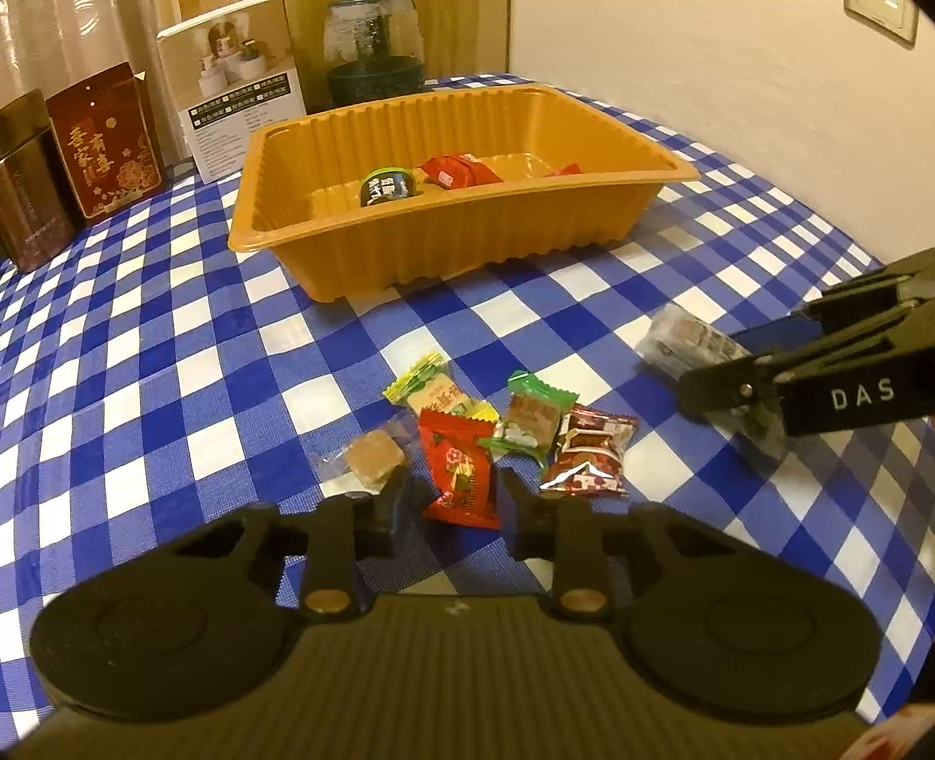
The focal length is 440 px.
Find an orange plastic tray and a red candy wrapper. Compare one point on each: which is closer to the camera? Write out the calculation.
Orange plastic tray: at (456, 233), depth ~ 22.2 cm
Red candy wrapper: at (459, 465), depth ~ 15.7 cm
Comparison: 15.7 < 22.2
Closer: red candy wrapper
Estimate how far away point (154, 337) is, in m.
0.229
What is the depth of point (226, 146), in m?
0.371
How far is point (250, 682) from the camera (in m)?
0.040
